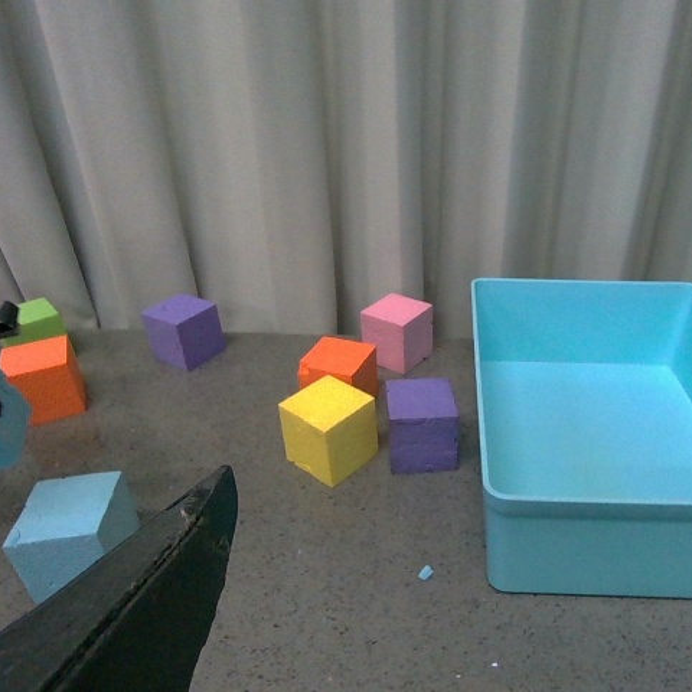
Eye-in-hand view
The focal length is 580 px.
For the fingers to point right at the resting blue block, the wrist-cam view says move down.
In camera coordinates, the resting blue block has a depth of 36.5 cm.
